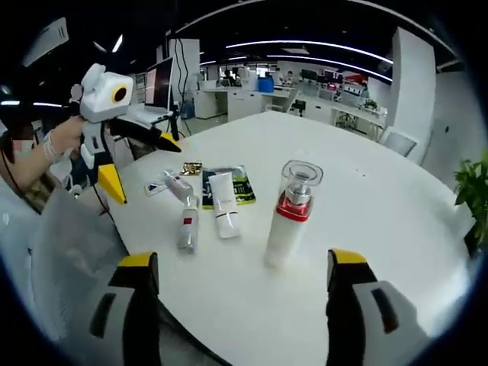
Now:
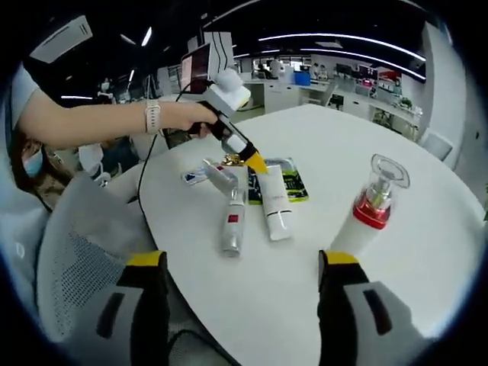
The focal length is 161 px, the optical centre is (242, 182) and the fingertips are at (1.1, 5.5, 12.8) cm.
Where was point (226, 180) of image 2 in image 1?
[182, 188]
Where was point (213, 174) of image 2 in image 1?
[171, 184]
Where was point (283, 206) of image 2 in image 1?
[231, 208]
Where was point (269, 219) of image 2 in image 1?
[219, 220]
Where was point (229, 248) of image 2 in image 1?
[185, 246]
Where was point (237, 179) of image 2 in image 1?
[192, 187]
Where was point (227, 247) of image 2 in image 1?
[183, 245]
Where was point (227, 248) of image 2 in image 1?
[183, 246]
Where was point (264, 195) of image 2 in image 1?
[215, 200]
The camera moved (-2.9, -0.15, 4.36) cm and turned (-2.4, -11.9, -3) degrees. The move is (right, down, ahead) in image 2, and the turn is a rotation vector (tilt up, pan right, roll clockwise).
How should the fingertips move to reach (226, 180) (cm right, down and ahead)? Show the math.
Same point in image 1: (182, 188)
Lens distortion: small
With the camera's turn undone = (182, 188) rotated by (2.4, 11.9, 3) degrees = (218, 179)
Shift in x = 218 - 226 = -8 px, too small to triangulate
Estimated depth ~ 32.5 cm
Right of the camera = (x - centre x) * depth / focal length = (226 - 242) * 32.5 / 161 = -3.2 cm
Down from the camera = (y - centre y) * depth / focal length = (180 - 182) * 32.5 / 161 = -0.4 cm
From the fingertips = (right, down, depth) - fingertips = (-3.2, -0.4, 32.5) - (1.1, 5.5, 12.8) = (-4.3, -5.9, 19.7) cm
Between the fingers? no
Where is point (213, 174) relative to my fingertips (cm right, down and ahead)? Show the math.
Same point in image 1: (171, 184)
Lens distortion: small
With the camera's turn undone = (171, 184) rotated by (2.4, 11.9, 3) degrees = (208, 175)
Shift in x = 208 - 213 = -5 px, too small to triangulate
Estimated depth ~ 35.6 cm
Right of the camera ~ -6.6 cm
Down from the camera ~ -1.6 cm
From the fingertips = (right, down, depth) - fingertips = (-6.6, -1.6, 35.6) - (1.1, 5.5, 12.8) = (-7.7, -7.1, 22.8) cm
Between the fingers? no
